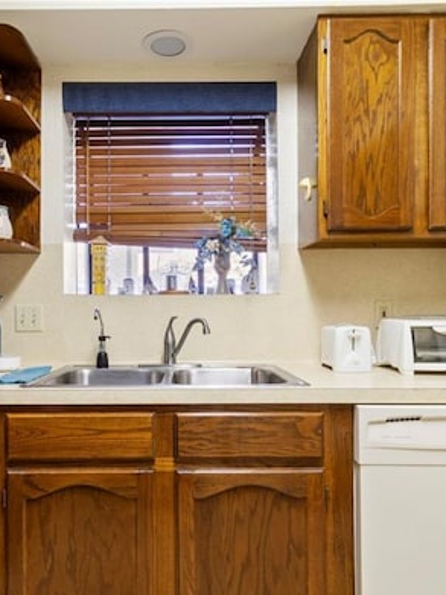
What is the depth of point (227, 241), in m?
1.97
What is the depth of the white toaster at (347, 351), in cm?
165.0
